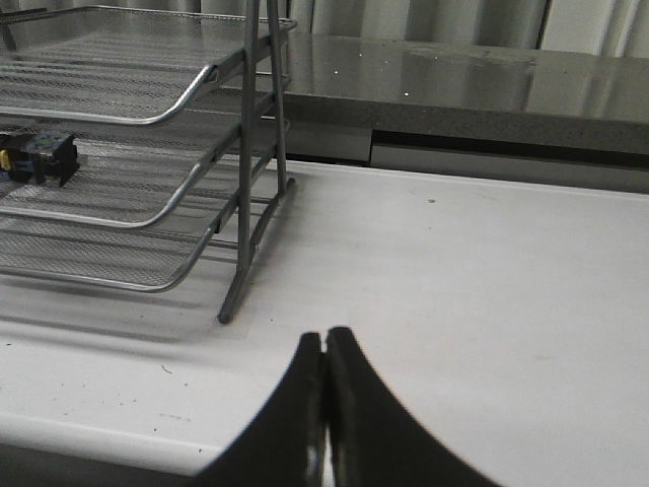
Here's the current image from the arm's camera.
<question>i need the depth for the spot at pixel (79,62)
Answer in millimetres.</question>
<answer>454 millimetres.</answer>
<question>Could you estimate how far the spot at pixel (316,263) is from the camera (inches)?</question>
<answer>Roughly 18.6 inches.</answer>
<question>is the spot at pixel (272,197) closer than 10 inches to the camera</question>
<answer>Nope</answer>
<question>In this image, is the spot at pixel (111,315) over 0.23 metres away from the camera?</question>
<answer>Yep</answer>
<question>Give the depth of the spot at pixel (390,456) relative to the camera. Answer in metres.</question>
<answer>Looks like 0.065 metres.</answer>
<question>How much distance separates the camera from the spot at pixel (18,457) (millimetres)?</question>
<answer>307 millimetres.</answer>
